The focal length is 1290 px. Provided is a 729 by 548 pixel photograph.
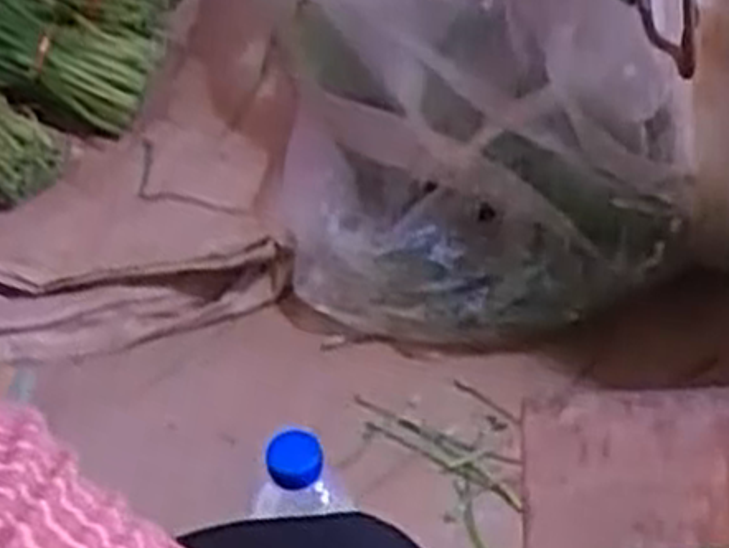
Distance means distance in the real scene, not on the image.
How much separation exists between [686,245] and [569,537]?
61.1cm

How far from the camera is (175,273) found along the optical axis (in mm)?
1140

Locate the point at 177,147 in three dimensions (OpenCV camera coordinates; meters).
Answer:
(-0.179, -0.121, 1.259)

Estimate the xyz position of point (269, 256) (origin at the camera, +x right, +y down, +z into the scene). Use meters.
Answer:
(-0.080, -0.015, 1.104)

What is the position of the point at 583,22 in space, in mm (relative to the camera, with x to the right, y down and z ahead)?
(182, -210, 1062)

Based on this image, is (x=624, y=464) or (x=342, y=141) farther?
(x=342, y=141)

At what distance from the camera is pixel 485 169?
42.46 inches

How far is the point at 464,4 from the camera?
3.468 ft

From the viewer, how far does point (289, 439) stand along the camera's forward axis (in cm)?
73.8

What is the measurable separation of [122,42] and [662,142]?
538 millimetres

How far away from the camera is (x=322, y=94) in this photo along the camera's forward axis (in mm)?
1220

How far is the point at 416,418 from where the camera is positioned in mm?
1043

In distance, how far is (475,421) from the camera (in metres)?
1.037

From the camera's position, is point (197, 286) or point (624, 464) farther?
point (197, 286)

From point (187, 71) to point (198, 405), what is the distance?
15.34 inches

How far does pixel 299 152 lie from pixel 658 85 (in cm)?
34.2

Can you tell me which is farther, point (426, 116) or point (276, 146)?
point (276, 146)

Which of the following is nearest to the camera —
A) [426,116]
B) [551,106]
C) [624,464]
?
[624,464]

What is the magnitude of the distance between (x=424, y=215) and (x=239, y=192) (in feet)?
0.661

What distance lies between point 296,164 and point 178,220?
11.9cm

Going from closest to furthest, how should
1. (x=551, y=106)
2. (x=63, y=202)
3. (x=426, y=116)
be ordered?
(x=551, y=106)
(x=426, y=116)
(x=63, y=202)

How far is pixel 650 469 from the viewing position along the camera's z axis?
55.6cm

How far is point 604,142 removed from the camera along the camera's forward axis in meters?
1.024
